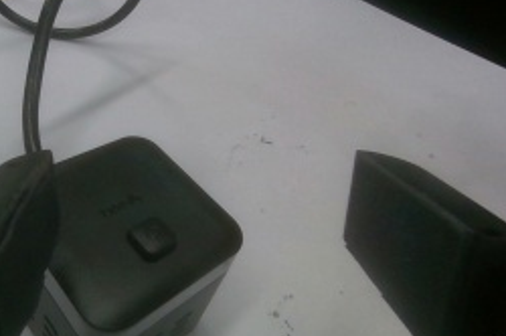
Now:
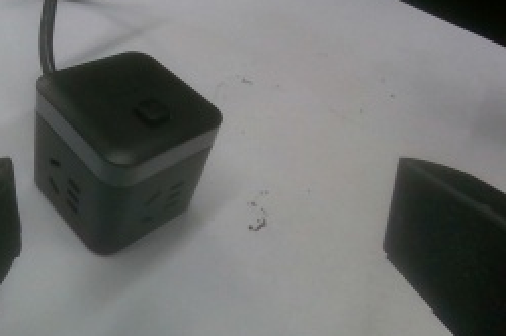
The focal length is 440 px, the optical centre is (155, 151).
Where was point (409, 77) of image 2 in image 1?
[449, 130]
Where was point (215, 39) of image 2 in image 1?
[230, 86]
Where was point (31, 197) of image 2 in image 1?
hidden
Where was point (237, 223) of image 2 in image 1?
out of view
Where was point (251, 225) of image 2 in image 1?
out of view
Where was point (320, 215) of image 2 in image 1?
[357, 328]
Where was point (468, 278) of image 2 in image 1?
on the gripper
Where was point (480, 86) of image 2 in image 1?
out of view
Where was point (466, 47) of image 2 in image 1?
out of view
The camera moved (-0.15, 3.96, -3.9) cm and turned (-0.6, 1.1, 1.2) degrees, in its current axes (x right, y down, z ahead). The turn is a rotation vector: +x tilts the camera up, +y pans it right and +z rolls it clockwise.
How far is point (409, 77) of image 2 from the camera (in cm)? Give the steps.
Match in image 1: (449, 130)
Lens distortion: small
Corrected for the turn = (449, 130) rotated by (0.6, -1.1, -1.2) degrees = (437, 120)
Disparity in y = 120 - 77 = 43 px
Pixels from centre = 120 - 151 = -31 px
Depth = (focal length * move down - pixels from centre * move ahead) / disparity = (440 * 3.96 - (-31) * (-3.9)) / 43 = (1742.4 - 120.9) / 43 = 1621.5 / 43 = 37.7 cm
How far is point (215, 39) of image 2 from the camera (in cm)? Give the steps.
Match in image 1: (230, 86)
Lens distortion: small
Corrected for the turn = (230, 86) rotated by (0.6, -1.1, -1.2) degrees = (220, 80)
Disparity in y = 80 - 39 = 41 px
Pixels from centre = 80 - 151 = -71 px
Depth = (focal length * move down - pixels from centre * move ahead) / disparity = (440 * 3.96 - (-71) * (-3.9)) / 41 = (1742.4 - 276.9) / 41 = 1465.5 / 41 = 35.7 cm
